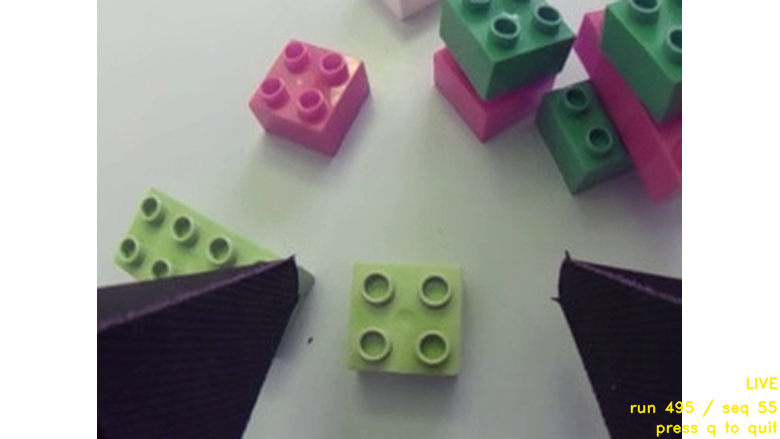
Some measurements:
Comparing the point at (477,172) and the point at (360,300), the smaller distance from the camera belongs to the point at (360,300).
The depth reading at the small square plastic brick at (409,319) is 13 centimeters.
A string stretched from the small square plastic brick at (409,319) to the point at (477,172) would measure 6 centimeters.
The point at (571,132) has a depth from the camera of 14 centimeters.
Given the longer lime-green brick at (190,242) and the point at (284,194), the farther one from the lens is the point at (284,194).
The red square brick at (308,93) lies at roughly 15 centimeters from the camera.
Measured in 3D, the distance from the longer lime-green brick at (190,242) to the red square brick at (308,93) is 6 centimeters.
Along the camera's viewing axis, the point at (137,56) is 19 centimeters out.
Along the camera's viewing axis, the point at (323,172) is 16 centimeters out.
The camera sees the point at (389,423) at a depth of 14 centimeters.
